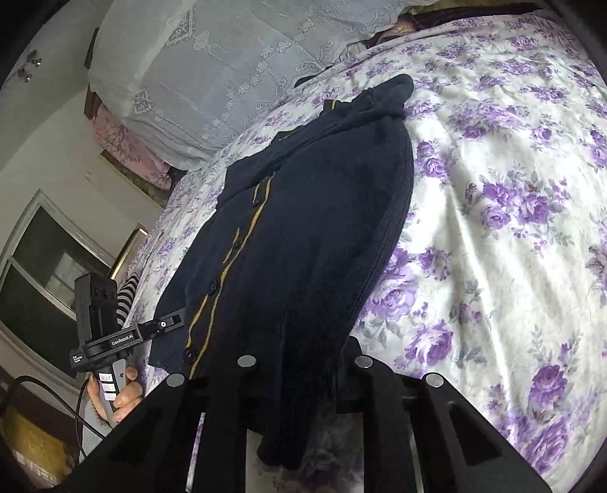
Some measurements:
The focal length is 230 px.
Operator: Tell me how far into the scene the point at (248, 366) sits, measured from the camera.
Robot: 7.4 cm
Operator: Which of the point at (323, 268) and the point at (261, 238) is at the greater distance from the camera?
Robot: The point at (261, 238)
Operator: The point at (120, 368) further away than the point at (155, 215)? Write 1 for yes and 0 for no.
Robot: 0
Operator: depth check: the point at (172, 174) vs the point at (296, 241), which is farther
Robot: The point at (172, 174)
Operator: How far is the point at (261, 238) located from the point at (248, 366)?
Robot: 11.7 cm
